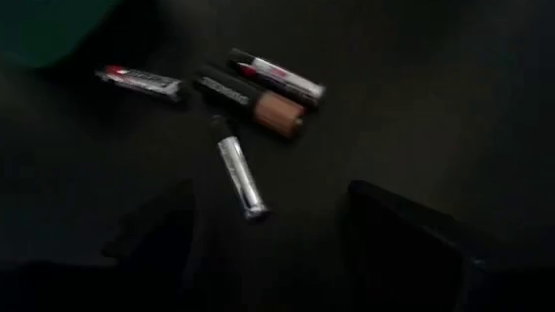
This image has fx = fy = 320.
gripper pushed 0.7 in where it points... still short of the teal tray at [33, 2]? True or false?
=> True
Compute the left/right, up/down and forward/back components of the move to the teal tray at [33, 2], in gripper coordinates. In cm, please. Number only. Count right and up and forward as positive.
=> (-9.7, 6.3, 4.6)
